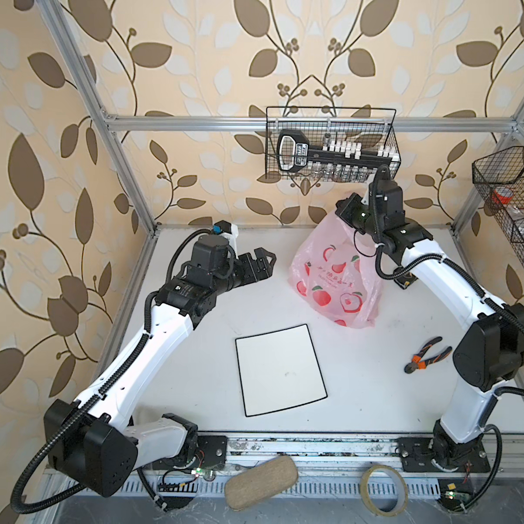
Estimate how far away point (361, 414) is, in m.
0.823
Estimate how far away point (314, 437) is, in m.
0.783
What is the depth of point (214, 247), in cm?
56.8
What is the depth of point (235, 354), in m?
0.906
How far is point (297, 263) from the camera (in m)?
0.982
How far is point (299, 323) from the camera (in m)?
0.973
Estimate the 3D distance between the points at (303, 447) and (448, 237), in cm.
90.1
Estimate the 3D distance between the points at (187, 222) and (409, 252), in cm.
92.0
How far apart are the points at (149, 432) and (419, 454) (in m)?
0.602
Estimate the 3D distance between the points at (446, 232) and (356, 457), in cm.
86.0
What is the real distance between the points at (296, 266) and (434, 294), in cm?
47.3
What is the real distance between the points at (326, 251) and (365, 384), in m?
0.402
